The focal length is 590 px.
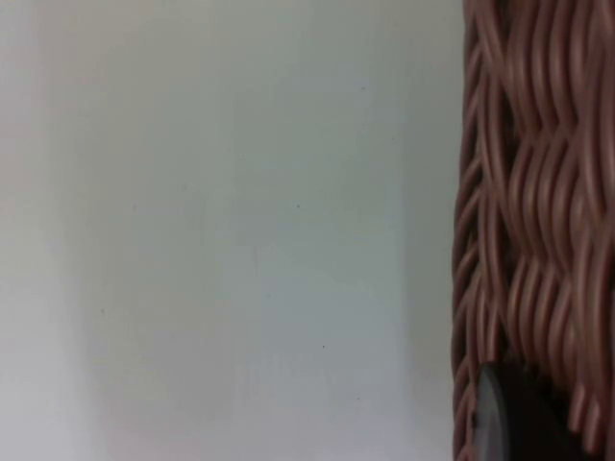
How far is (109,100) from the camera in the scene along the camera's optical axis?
228mm

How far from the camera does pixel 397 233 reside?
0.934ft

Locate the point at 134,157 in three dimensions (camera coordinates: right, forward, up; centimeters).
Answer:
(-7.0, 23.3, 3.3)

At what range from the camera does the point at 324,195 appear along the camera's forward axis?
265mm

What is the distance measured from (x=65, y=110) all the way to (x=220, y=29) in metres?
0.069

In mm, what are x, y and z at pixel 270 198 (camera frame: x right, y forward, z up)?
(-18, 256, 19)

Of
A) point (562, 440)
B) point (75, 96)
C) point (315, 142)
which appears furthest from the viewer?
point (315, 142)

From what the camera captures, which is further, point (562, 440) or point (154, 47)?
point (154, 47)

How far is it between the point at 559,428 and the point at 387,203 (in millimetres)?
175

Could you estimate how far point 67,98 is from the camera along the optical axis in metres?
0.222

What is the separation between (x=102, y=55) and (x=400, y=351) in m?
0.187

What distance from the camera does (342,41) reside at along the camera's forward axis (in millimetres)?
260

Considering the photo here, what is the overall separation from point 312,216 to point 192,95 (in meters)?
0.073

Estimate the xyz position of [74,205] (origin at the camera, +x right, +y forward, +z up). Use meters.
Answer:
(-0.090, 0.226, 0.014)

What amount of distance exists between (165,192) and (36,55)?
0.067 metres

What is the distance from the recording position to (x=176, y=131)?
0.239m

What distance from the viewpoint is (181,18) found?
0.775ft

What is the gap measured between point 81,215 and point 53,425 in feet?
0.269

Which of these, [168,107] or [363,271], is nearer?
[168,107]

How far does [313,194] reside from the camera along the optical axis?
0.263m

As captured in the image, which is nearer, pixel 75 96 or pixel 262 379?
pixel 75 96

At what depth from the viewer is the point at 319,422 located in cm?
27.6

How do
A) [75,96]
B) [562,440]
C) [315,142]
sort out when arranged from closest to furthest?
[562,440]
[75,96]
[315,142]
